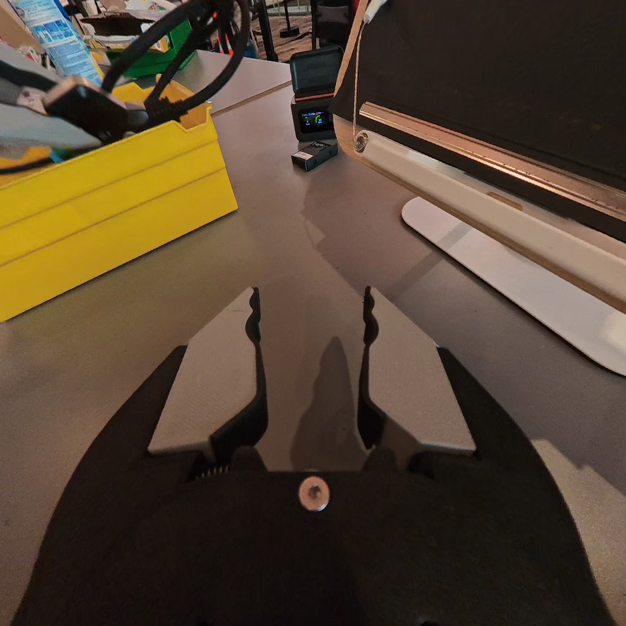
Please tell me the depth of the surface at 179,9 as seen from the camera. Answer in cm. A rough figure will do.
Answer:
19
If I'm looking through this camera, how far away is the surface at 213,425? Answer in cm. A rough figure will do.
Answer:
7
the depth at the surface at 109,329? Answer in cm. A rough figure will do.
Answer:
24
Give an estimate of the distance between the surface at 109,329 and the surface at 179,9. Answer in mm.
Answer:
253
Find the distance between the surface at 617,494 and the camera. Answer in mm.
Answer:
127
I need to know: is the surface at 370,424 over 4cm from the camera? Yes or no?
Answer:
yes
